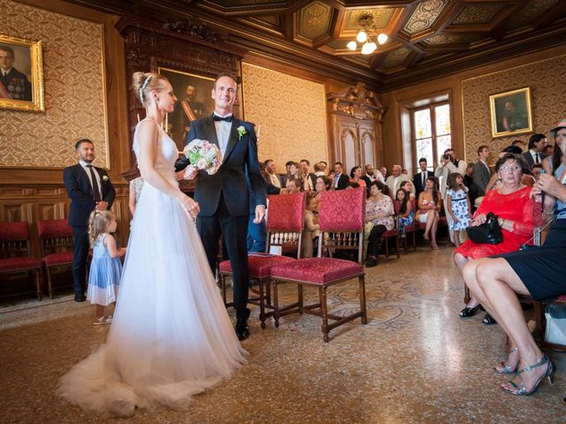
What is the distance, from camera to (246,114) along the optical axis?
24.6ft

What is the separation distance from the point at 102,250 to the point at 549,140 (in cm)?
947

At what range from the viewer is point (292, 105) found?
27.8 feet

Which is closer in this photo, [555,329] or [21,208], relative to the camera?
[555,329]

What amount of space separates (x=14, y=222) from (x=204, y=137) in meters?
3.67

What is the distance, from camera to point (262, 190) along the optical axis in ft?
8.73

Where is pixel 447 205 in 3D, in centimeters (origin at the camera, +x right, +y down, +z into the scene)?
(263, -11, 611)

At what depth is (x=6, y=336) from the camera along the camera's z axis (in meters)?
3.03

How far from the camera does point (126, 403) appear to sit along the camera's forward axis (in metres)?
1.75

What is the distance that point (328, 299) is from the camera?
3654mm

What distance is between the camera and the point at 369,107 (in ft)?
34.4

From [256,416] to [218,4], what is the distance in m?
6.92

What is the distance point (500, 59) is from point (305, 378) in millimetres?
9967

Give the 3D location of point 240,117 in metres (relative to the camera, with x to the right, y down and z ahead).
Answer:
(-0.79, -1.79, 7.17)

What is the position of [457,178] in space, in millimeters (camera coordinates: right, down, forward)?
(2660, -505, 5801)

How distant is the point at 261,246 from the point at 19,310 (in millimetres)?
2593

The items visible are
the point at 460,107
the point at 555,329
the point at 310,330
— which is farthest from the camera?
the point at 460,107

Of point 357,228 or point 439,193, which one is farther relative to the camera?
point 439,193

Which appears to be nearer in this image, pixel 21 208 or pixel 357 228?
pixel 357 228

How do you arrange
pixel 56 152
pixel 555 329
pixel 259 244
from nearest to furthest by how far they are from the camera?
pixel 555 329 → pixel 259 244 → pixel 56 152

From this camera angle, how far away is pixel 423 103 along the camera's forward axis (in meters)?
10.8

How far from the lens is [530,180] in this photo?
3271 mm

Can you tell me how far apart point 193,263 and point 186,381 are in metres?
0.60
